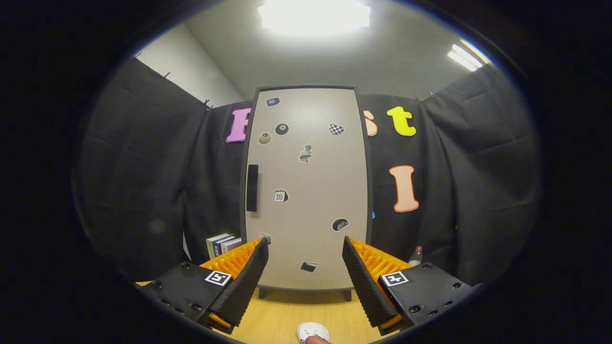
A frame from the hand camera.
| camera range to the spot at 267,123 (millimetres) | 433 |
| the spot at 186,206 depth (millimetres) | 831 |
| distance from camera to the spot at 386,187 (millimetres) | 801 |
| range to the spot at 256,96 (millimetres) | 451 |
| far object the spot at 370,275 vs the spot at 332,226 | spot at 332,226 |
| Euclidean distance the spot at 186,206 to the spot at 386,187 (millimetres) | 1300 |
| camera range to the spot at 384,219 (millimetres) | 776 |
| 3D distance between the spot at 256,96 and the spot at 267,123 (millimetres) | 150 |
